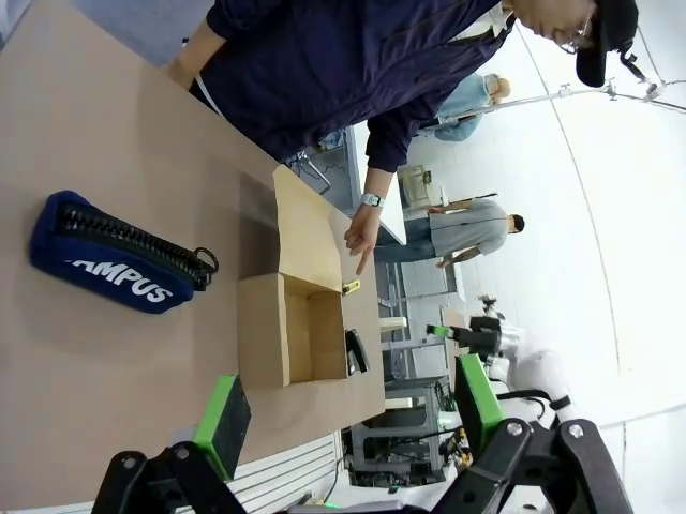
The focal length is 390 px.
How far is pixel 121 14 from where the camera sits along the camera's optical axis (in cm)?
117.5

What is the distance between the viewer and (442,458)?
236.7 centimetres

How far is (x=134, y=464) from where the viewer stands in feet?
0.282

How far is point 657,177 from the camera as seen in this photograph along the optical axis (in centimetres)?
324.8

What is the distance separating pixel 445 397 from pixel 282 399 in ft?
7.422

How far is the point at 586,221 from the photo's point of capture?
3.616 meters

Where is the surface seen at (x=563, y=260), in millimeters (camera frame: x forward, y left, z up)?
(3666, -2323, 21)

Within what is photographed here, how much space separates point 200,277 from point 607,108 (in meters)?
5.039

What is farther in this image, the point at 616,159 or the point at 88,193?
the point at 616,159

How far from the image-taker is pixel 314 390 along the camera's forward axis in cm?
80.8

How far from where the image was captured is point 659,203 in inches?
125.79

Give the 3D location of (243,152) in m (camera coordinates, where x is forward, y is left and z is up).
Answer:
(0.711, 0.193, 0.212)

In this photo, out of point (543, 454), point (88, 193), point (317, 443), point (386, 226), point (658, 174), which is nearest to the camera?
point (543, 454)

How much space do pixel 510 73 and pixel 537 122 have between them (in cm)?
76.2

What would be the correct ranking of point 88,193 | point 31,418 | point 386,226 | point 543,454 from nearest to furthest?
point 543,454 < point 31,418 < point 88,193 < point 386,226

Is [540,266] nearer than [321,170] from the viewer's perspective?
No

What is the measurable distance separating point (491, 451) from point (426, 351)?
3.880m

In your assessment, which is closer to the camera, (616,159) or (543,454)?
(543,454)

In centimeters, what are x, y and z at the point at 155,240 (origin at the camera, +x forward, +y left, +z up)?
(37.5, 19.7, 2.3)

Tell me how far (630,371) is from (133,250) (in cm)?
424.5

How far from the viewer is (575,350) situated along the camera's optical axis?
3394 millimetres

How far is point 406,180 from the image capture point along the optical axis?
453.2 centimetres

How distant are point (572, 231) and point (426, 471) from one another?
9.508 feet
